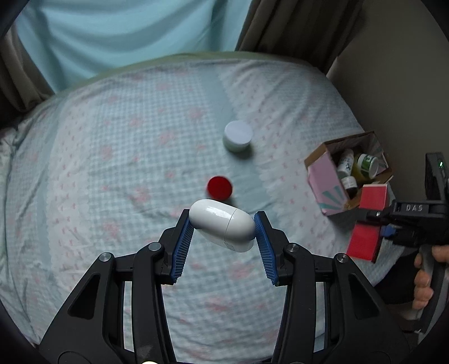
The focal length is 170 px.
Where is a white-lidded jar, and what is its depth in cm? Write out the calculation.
Position in the image: (238, 136)
Edges: (223, 133), (251, 139)
Size in the image = sqrt((251 - 223)^2 + (139 - 133)^2) = 29 px
Actual size: about 6.7 cm
Distance from the camera = focal length * actual size / size in the image = 170 * 6.7 / 29 = 39.3 cm
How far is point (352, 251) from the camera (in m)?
0.17
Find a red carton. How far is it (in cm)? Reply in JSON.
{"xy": [364, 242], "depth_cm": 16.0}
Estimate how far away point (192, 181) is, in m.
0.38
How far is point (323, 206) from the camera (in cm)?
39.3
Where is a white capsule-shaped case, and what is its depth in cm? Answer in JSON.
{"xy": [223, 225], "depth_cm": 9.7}
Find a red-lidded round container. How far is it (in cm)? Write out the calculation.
Position in the image: (219, 188)
Edges: (206, 188), (232, 188)
Size in the image = 232 - 206 = 26 px
Actual size: about 5.2 cm
Distance from the camera = focal length * actual size / size in the image = 170 * 5.2 / 26 = 34.0 cm
